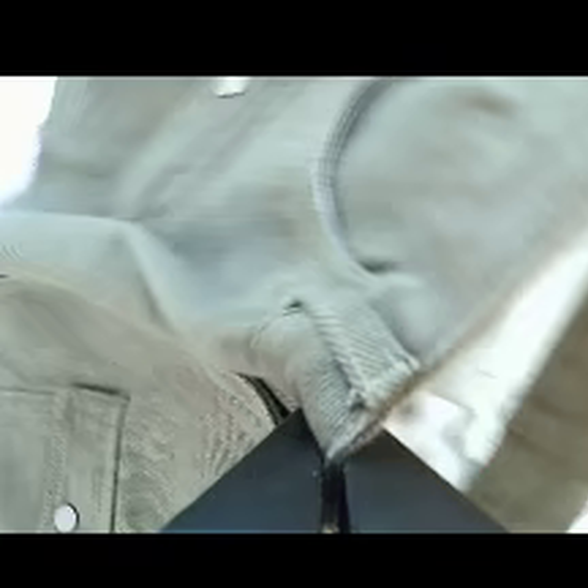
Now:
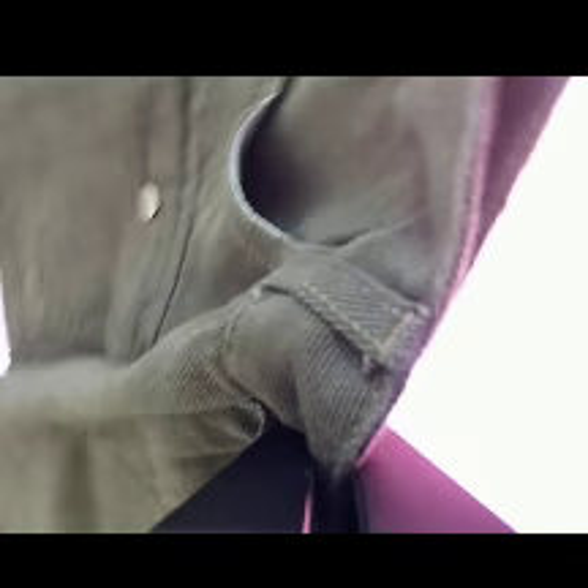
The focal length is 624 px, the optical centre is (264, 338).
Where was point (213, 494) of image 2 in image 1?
on the gripper
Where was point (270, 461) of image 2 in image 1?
on the gripper
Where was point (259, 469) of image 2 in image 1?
on the gripper
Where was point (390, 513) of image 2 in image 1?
on the gripper
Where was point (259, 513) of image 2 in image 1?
on the gripper
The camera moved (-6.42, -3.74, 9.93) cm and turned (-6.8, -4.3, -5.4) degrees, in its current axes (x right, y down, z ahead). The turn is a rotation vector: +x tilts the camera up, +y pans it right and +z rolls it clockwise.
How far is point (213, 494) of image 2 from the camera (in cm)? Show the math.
Same point in image 1: it moves with the camera, so can't triangulate
Depth by eye ≈ 11.0 cm
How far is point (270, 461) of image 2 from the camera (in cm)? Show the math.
Same point in image 1: it moves with the camera, so can't triangulate
Depth by eye ≈ 12.4 cm
